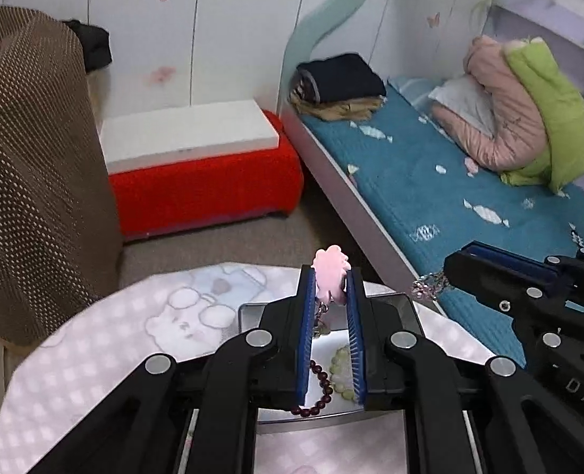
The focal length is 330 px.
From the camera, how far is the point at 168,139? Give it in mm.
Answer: 1010 mm
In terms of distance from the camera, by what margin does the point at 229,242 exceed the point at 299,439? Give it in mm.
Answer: 1020 mm
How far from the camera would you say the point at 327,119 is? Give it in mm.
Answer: 1114 mm
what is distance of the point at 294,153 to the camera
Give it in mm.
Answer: 1146 mm
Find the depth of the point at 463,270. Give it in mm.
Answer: 135 mm
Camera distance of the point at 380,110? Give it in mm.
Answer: 1242 mm
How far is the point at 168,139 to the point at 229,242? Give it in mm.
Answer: 458 mm
